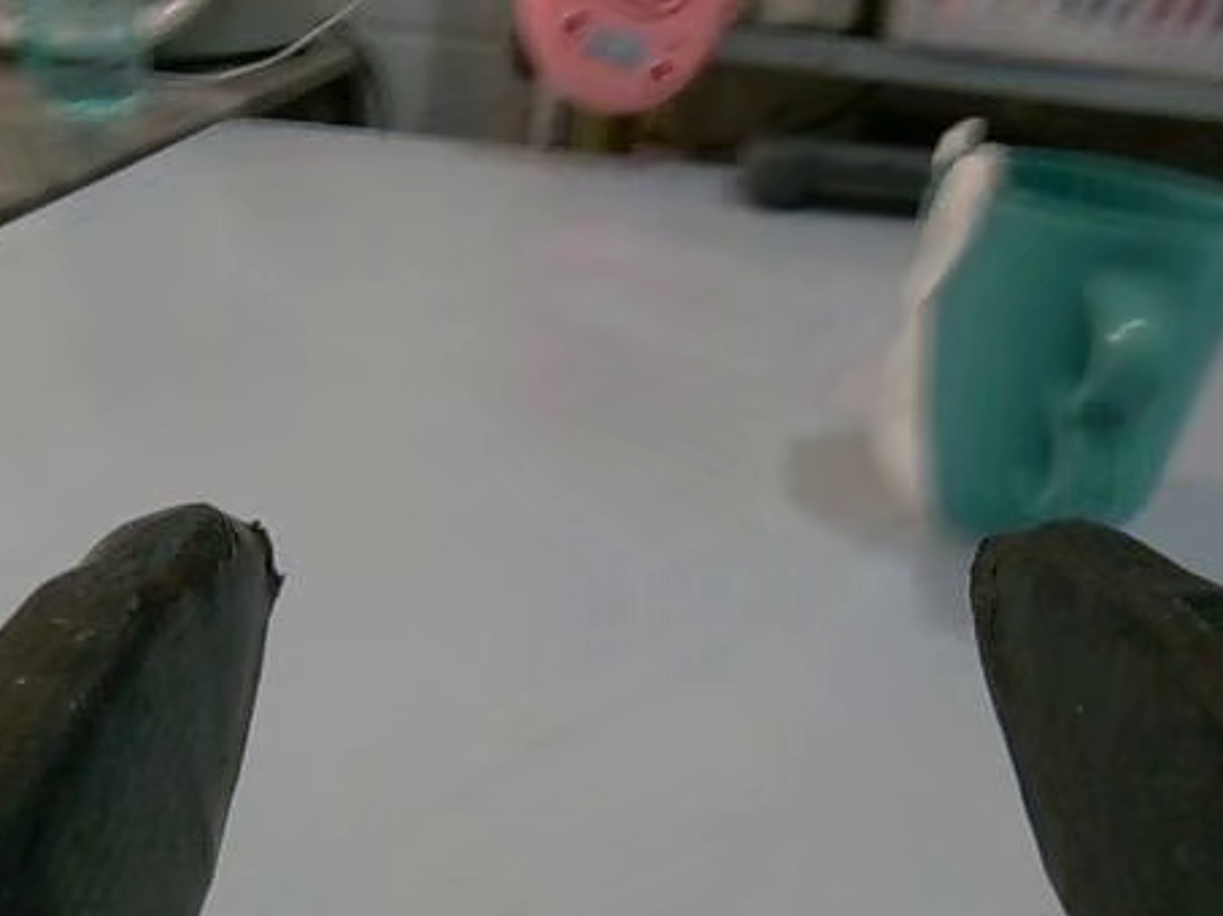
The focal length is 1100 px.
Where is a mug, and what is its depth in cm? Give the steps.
Location: (1065, 331)
Opposite edges: (901, 314), (1203, 387)
Span in pixels = sqrt((1203 - 901)^2 + (387 - 314)^2) = 311 px
Actual span ≈ 7.5 cm
Distance = focal length * actual span / span in pixels = 1100 * 7.5 / 311 = 26.5 cm
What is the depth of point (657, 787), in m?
0.213
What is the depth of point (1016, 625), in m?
0.096
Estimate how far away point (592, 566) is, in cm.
28.0
